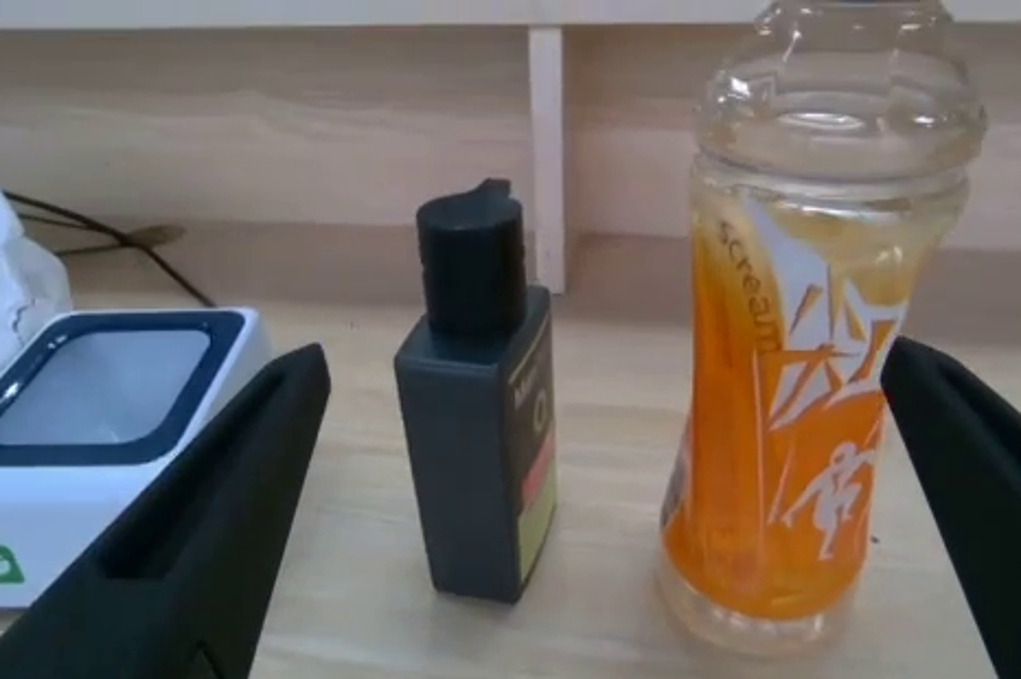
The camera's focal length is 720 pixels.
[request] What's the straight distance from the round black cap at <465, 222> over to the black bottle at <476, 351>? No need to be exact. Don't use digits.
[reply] four centimetres
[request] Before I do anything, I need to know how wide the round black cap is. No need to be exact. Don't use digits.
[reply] three centimetres
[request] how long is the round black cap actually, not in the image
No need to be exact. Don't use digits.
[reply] four centimetres
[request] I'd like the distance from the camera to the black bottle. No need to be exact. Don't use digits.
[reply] twenty-two centimetres
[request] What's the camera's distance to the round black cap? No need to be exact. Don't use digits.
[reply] twenty centimetres
